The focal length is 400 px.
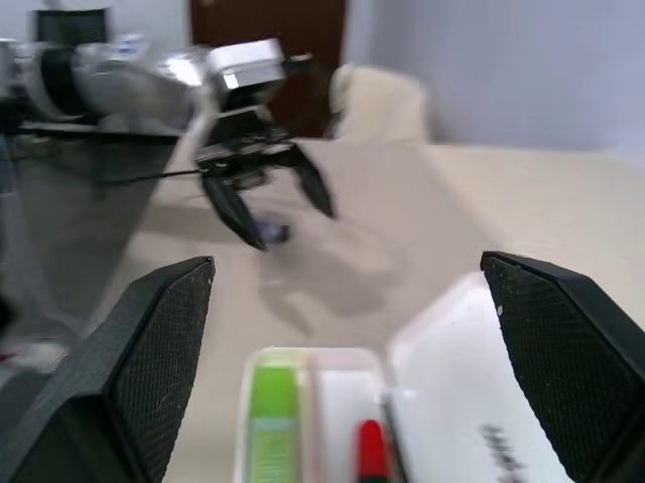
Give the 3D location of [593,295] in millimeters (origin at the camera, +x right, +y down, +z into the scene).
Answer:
(50, 10, 71)

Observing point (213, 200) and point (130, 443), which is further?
point (213, 200)

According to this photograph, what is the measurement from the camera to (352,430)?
23.0cm

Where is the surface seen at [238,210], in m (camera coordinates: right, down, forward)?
(-0.055, -0.021, 0.280)

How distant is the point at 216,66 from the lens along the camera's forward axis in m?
0.26

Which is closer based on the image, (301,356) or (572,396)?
(572,396)

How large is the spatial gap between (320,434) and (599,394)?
192 millimetres

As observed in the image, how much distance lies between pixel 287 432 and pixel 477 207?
0.39 meters

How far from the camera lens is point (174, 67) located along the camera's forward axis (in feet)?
1.04

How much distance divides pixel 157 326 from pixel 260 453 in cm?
18.1

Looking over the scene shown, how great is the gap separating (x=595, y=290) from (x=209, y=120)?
0.875 ft

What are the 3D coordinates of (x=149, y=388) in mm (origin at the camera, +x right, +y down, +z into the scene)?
(-27, 24, 64)

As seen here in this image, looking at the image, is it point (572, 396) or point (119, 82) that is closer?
point (572, 396)

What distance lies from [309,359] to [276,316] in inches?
2.11

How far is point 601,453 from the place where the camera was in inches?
2.41

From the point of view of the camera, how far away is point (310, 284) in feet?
1.15

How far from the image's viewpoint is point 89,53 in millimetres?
322

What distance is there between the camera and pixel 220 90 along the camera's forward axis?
10.40 inches

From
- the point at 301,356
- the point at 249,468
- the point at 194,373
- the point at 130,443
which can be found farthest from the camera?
the point at 301,356

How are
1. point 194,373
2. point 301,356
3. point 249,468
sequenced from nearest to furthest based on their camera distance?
point 194,373 → point 249,468 → point 301,356

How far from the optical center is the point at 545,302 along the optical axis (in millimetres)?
76

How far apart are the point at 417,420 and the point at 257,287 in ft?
0.57

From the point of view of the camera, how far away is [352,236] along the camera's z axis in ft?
1.38
